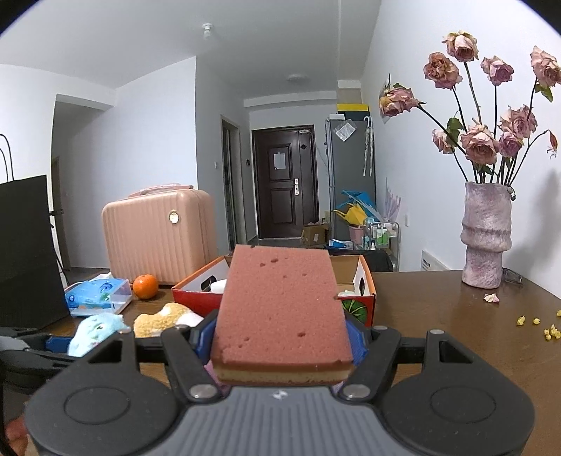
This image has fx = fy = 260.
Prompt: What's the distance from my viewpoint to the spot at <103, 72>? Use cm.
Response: 204.8 cm

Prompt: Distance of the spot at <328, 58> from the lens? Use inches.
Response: 104.1 in

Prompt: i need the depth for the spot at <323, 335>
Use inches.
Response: 4.6 in

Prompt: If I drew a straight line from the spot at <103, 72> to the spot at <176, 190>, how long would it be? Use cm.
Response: 321.4 cm

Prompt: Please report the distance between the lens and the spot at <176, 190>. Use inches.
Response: 22.3 in

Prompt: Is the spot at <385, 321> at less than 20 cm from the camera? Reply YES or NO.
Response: NO

